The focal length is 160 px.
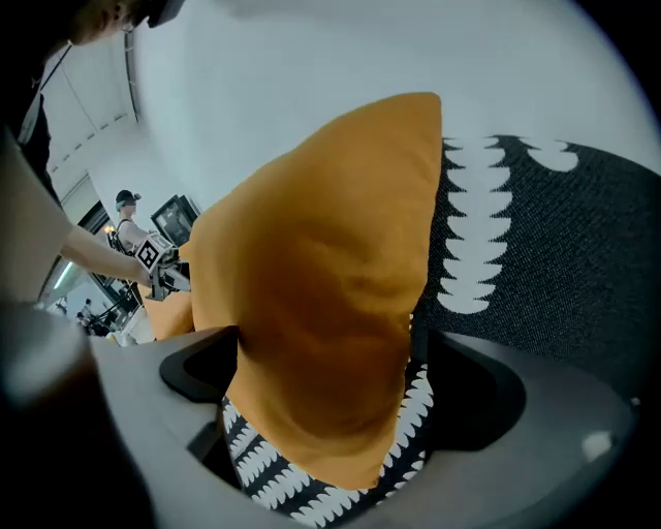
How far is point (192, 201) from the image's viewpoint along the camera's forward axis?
108.7 centimetres
